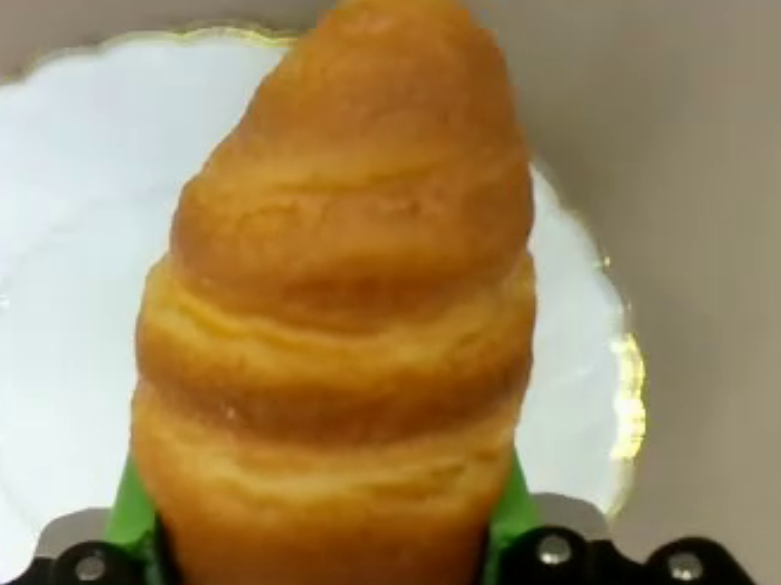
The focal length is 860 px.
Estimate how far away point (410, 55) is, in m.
0.097
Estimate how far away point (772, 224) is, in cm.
20.3
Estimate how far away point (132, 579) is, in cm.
10.1
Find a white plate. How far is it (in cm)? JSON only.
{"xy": [5, 253], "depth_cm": 21.3}
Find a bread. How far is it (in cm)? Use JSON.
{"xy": [334, 331], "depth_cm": 10.0}
